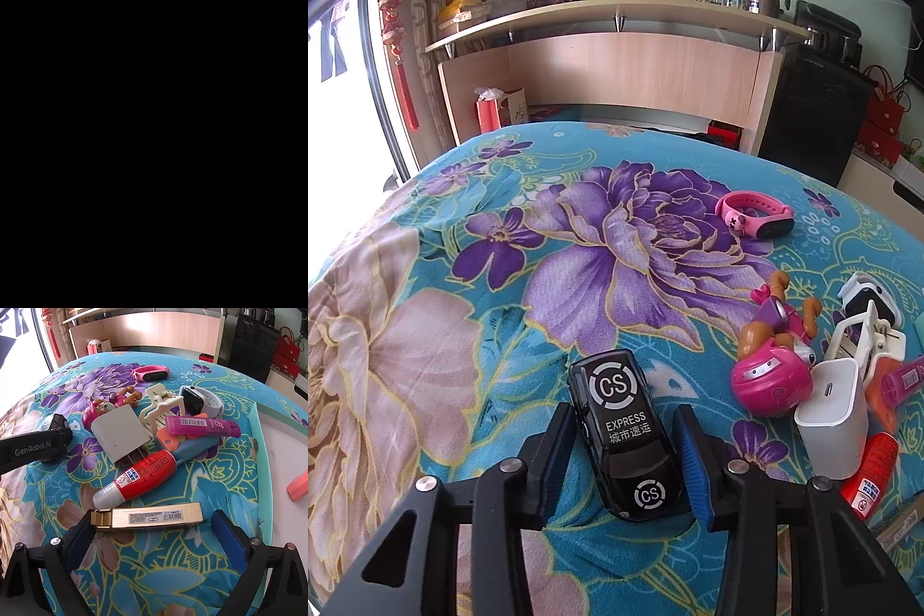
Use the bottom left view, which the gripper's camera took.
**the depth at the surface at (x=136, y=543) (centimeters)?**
Approximately 10 cm

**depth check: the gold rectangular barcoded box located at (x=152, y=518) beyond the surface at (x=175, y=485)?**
No

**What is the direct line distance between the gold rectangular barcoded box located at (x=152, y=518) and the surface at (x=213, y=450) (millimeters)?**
Approximately 99 mm

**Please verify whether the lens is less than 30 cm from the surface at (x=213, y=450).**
Yes

